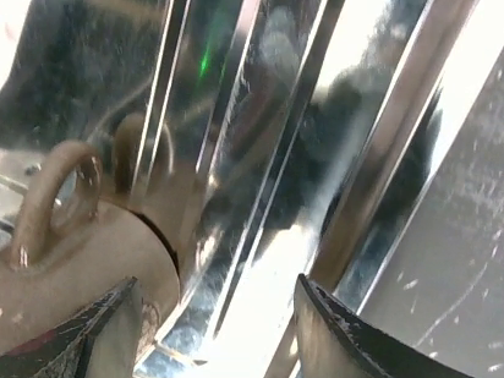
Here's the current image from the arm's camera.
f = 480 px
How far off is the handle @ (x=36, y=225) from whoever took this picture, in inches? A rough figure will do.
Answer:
Around 5 inches.
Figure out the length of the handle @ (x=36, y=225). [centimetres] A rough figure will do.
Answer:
Around 4 centimetres.
